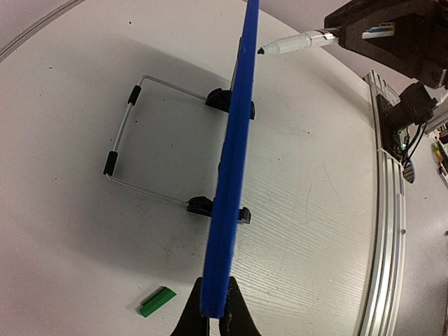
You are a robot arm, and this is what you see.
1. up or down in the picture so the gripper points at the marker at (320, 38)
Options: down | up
up
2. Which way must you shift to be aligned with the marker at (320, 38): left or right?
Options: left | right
right
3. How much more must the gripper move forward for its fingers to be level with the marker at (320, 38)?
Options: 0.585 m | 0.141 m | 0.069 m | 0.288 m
0.069 m
